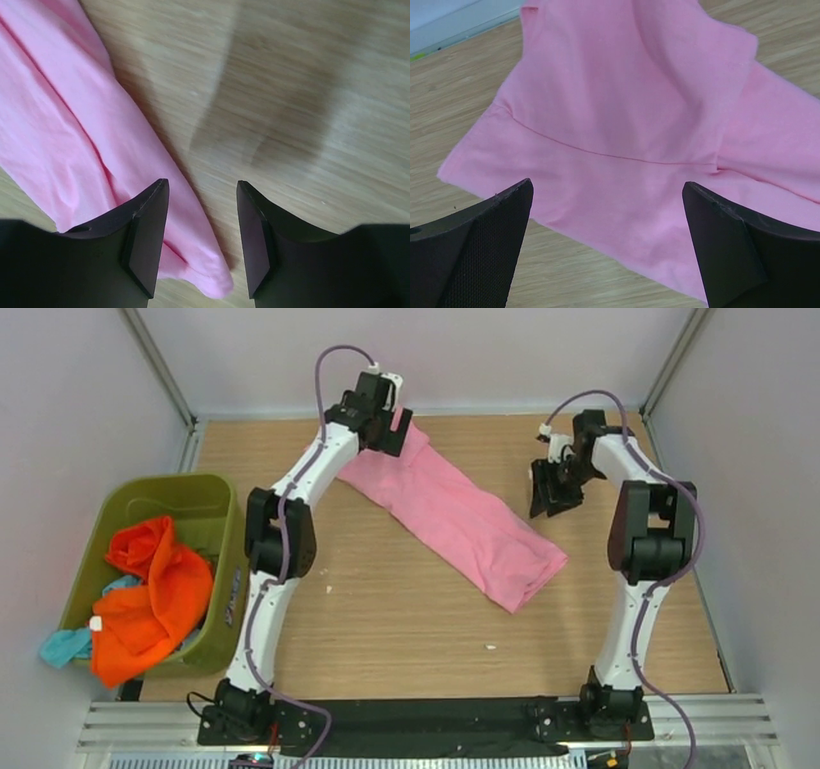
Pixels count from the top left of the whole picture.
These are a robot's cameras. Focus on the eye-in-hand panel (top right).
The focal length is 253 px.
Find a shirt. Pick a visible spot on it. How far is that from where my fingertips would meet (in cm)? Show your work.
Where the fingertips would meet: at (609, 186), depth ≈ 14.9 cm
Shirt: at (621, 128), depth ≈ 22.8 cm
Ahead = object depth − fingertip depth = 22.8 − 14.9 = 7.9 cm
Right of the fingertips ≈ 0.9 cm
Down from the fingertips ≈ -4.2 cm
Distance = √(ahead² + right² + down²) = √(7.9² + 0.9² + (-4.2)²) = 9.0 cm
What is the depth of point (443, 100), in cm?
25.5
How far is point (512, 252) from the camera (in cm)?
11.8
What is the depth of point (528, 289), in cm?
26.1
